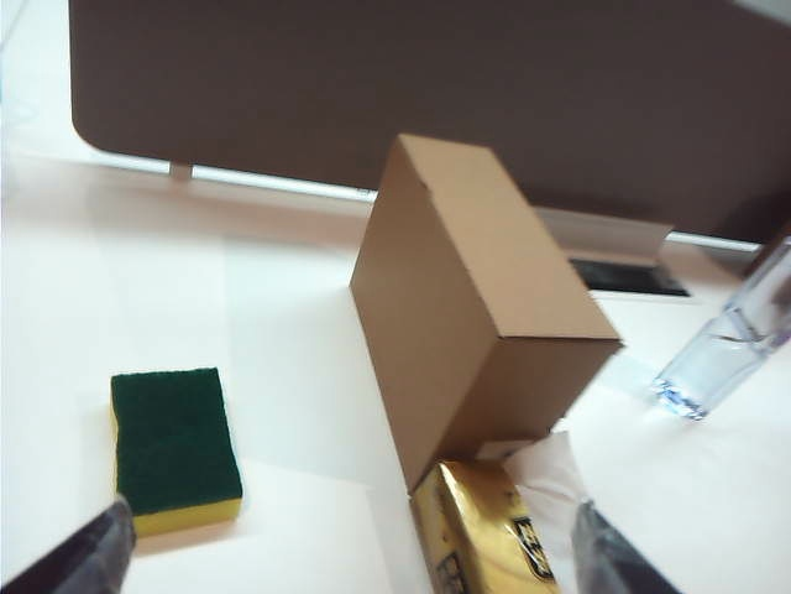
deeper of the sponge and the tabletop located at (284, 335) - The tabletop
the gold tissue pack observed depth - 34.5 cm
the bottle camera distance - 54.6 cm
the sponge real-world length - 10.8 cm
